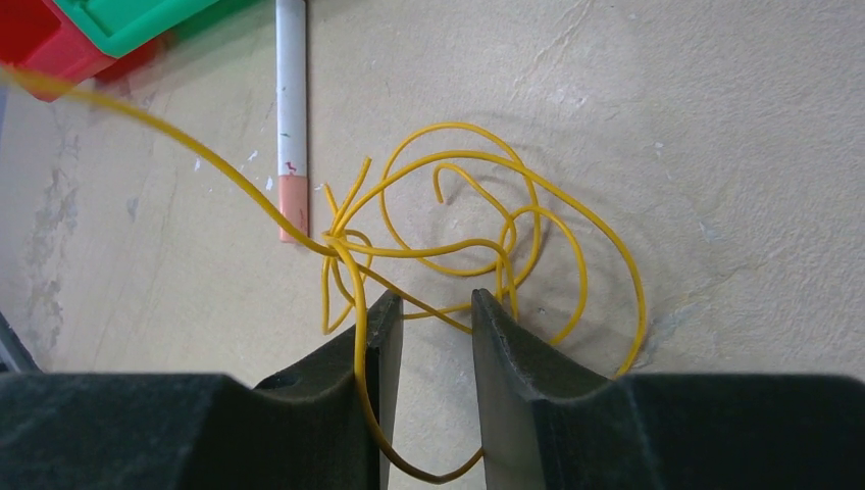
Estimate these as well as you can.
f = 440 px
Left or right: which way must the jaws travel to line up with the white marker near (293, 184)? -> Going by the photo, left.
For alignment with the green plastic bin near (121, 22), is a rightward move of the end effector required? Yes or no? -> no
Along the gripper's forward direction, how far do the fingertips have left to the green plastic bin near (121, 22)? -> Close to 17.0 cm.
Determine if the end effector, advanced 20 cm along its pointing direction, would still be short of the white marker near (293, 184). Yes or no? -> no
